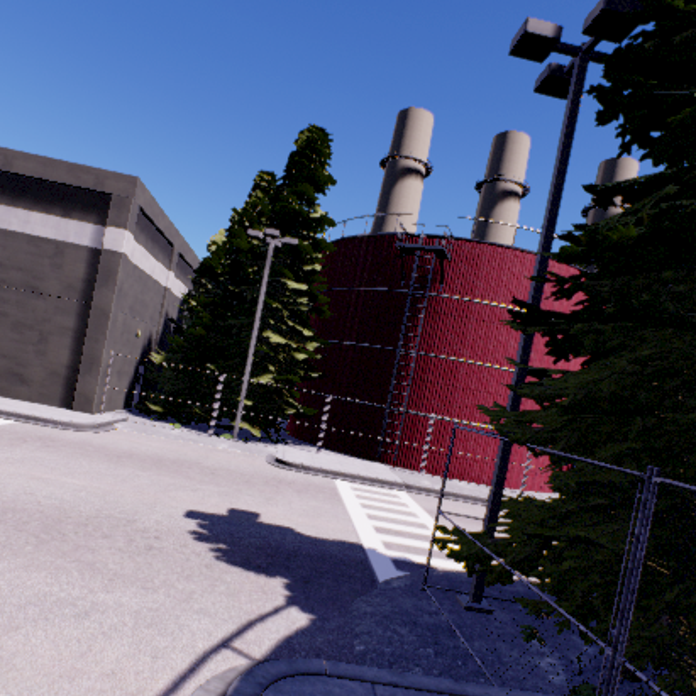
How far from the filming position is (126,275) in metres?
25.6

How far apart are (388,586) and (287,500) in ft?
20.6

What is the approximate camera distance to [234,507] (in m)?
13.5

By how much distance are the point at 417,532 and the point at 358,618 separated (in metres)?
6.97

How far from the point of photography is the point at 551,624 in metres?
9.21

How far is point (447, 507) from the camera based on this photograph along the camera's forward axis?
64.4ft

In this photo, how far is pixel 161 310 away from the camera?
33.5 metres

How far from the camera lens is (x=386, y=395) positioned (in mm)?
28624

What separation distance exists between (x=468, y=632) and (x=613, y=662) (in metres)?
3.93

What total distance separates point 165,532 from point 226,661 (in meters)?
4.81

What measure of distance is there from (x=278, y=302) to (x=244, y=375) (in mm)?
4174

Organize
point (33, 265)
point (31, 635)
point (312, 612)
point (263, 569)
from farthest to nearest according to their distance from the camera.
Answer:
1. point (33, 265)
2. point (263, 569)
3. point (312, 612)
4. point (31, 635)

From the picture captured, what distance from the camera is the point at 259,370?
2803 cm

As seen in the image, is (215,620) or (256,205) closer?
(215,620)

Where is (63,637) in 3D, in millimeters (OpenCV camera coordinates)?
(-3305, 3366, 5896)

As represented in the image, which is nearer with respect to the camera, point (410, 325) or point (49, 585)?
point (49, 585)

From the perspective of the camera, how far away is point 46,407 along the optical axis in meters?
23.5

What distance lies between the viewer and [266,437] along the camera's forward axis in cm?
2880

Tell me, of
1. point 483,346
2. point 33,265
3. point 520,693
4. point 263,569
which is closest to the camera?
point 520,693

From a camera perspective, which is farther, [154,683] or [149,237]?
[149,237]

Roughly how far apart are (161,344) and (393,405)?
16.4m

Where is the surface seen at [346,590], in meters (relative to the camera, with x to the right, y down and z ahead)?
(-0.03, 4.29, 9.20)

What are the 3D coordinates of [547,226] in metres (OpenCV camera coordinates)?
(3.47, -2.08, 9.82)
